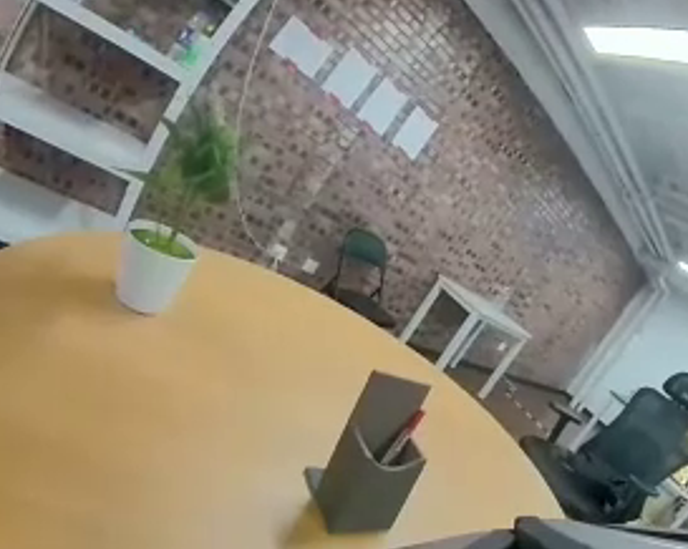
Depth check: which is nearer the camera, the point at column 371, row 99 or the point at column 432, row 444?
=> The point at column 432, row 444, by the look of it.
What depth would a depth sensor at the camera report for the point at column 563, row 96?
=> Its depth is about 2.60 m.
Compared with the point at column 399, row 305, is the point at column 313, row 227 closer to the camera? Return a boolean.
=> True
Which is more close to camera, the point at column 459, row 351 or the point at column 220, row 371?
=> The point at column 220, row 371.
